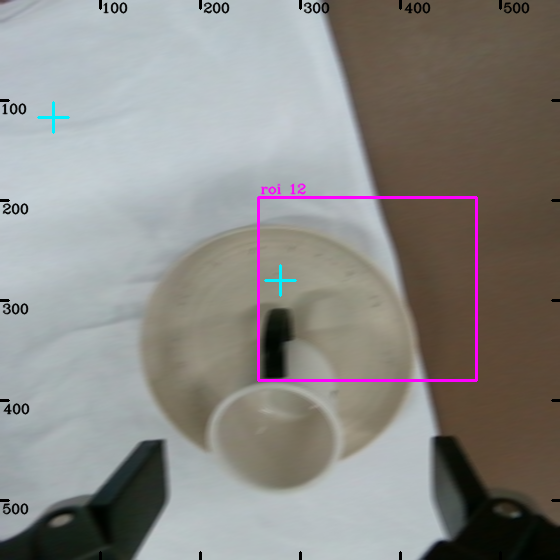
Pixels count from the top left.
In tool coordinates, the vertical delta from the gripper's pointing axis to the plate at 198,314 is 0.007 m up.
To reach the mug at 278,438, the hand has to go left.
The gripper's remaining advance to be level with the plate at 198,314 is 0.218 m.
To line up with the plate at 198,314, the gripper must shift left.
